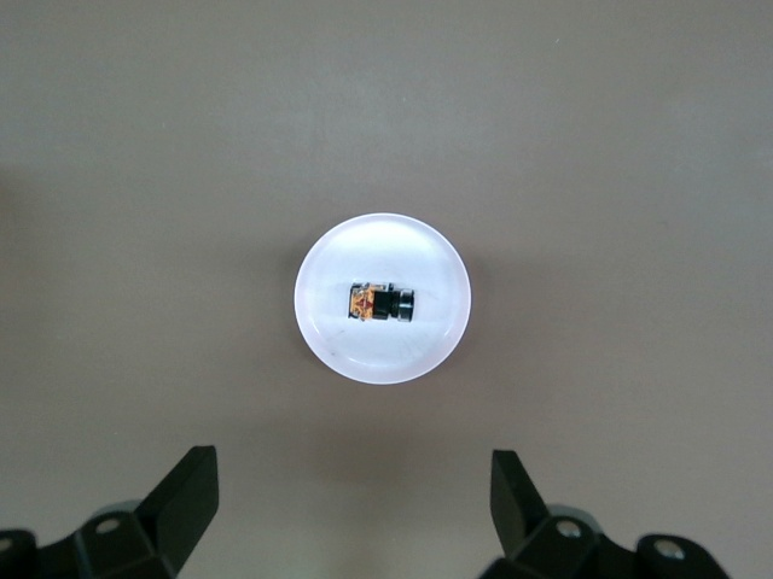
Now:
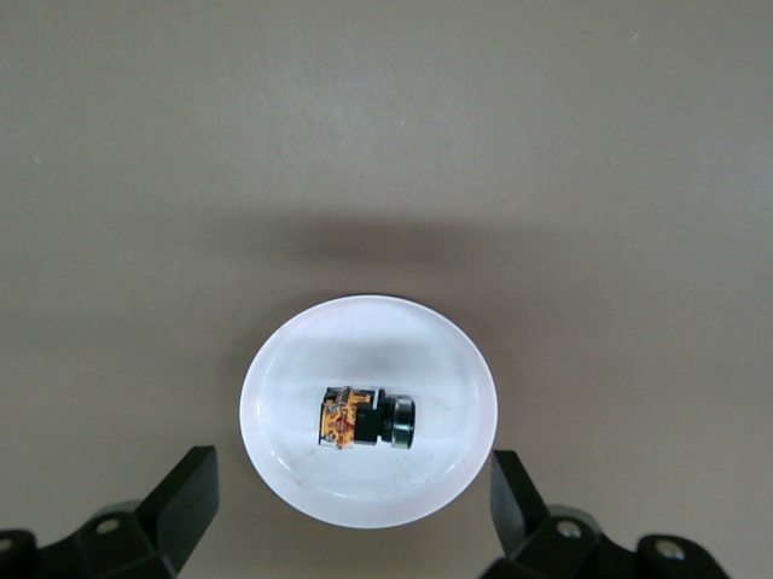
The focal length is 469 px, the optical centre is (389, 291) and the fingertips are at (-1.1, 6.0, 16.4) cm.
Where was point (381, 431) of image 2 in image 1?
[390, 309]
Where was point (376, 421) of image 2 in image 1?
[387, 301]
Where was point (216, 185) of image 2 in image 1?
[278, 140]
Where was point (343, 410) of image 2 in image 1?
[365, 293]
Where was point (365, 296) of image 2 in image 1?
[382, 214]
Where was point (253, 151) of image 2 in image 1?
[304, 118]
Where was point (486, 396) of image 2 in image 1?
[463, 291]
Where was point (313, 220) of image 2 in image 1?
[345, 163]
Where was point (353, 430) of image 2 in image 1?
[372, 307]
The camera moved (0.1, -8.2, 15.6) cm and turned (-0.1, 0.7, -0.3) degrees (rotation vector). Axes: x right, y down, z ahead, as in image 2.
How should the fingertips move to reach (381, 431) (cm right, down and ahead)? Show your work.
In image 1: (390, 309)
Lens distortion: small
With the camera's turn undone = (390, 309) rotated by (0.1, -0.7, 0.3) degrees = (384, 308)
Disparity in y = 308 - 431 = -123 px
Pixels from centre = 308 - 291 = 17 px
Depth = (focal length · move down - pixels from centre · move ahead) / disparity = (469 · (-8.2) - 17 · 15.6) / (-123) = (-3845.8 - 265.2) / (-123) = -4111 / (-123) = 33.4 cm
Right of the camera = (x - centre x) · depth / focal length = (381 - 389) · 33.4 / 469 = -0.6 cm
Down from the camera = (y - centre y) · depth / focal length = (431 - 291) · 33.4 / 469 = 10.0 cm
From the fingertips = (right, down, depth) - fingertips = (-0.6, 10.0, 33.4) - (-1.1, 6.0, 16.4) = (0.5, 4.0, 17.0) cm
Would the fingertips close on that exact spot? no
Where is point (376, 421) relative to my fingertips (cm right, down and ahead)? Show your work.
In image 1: (387, 301)
Lens distortion: small
With the camera's turn undone = (387, 301) rotated by (0.1, -0.7, 0.3) degrees = (381, 300)
Disparity in y = 300 - 421 = -121 px
Pixels from centre = 300 - 291 = 9 px
Depth = (focal length · move down - pixels from centre · move ahead) / disparity = (469 · (-8.2) - 9 · 15.6) / (-121) = (-3845.8 - 140.4) / (-121) = -3986.2 / (-121) = 32.9 cm
Right of the camera = (x - centre x) · depth / focal length = (376 - 389) · 32.9 / 469 = -0.9 cm
Down from the camera = (y - centre y) · depth / focal length = (421 - 291) · 32.9 / 469 = 9.1 cm
From the fingertips = (right, down, depth) - fingertips = (-0.9, 9.1, 32.9) - (-1.1, 6.0, 16.4) = (0.2, 3.1, 16.5) cm
Would the fingertips close on that exact spot? no
